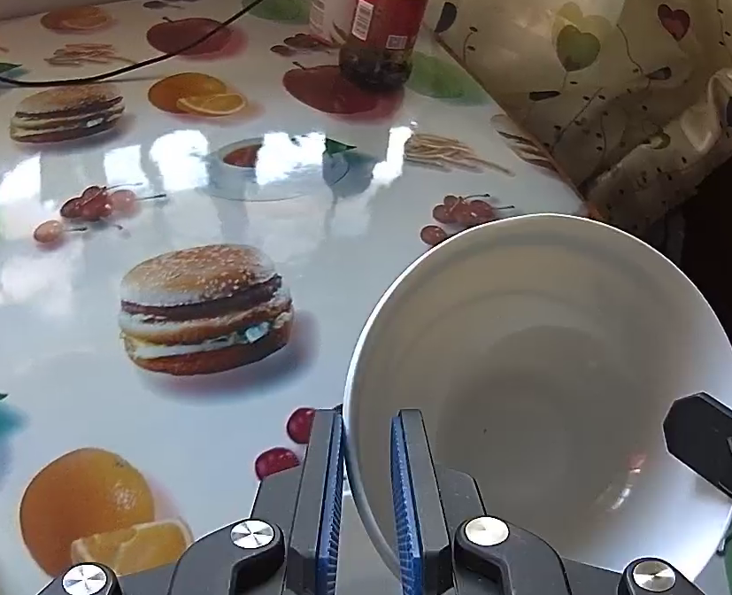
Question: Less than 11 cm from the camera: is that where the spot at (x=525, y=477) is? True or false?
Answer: False

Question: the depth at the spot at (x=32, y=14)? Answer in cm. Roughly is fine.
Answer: Approx. 44 cm

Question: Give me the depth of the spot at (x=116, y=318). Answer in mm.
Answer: Approx. 265 mm

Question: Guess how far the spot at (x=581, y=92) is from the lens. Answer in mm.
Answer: Approx. 544 mm

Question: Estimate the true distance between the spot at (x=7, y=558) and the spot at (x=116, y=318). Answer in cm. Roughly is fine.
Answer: Approx. 14 cm

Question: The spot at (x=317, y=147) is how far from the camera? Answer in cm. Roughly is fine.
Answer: Approx. 38 cm

